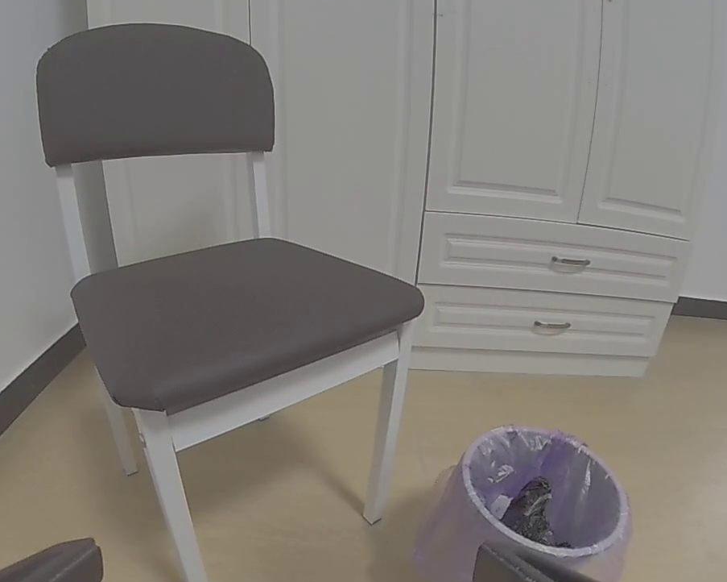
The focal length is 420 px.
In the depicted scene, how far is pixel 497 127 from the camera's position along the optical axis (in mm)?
945

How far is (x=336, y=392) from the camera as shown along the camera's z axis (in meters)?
1.058

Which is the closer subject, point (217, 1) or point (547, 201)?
point (217, 1)

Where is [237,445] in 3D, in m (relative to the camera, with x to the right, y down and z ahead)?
(-0.268, 0.332, 0.834)

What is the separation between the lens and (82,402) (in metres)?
0.887

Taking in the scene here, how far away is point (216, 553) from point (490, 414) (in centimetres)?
72.2

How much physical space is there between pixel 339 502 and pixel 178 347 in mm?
514

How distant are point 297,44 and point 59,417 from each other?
104.2 centimetres

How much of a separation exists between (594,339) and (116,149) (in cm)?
125.0

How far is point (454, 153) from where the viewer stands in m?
0.962

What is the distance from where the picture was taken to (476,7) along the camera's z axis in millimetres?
842

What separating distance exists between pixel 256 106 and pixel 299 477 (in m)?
0.697

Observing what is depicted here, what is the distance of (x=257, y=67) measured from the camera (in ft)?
2.194

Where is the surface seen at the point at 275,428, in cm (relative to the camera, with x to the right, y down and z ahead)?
(-19.5, 31.2, 90.3)

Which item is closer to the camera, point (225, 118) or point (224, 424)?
point (224, 424)

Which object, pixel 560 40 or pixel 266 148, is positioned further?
pixel 560 40

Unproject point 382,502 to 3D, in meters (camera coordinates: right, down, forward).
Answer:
(0.041, 0.359, 0.667)

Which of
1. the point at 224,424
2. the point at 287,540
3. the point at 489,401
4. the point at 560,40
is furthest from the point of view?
the point at 489,401

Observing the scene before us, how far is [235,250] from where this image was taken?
25.82 inches

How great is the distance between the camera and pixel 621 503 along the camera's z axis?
46.8 centimetres

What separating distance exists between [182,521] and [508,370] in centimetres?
102.8

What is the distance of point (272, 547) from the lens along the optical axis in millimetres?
606

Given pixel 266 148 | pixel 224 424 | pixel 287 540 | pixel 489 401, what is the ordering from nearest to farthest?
pixel 224 424 → pixel 287 540 → pixel 266 148 → pixel 489 401
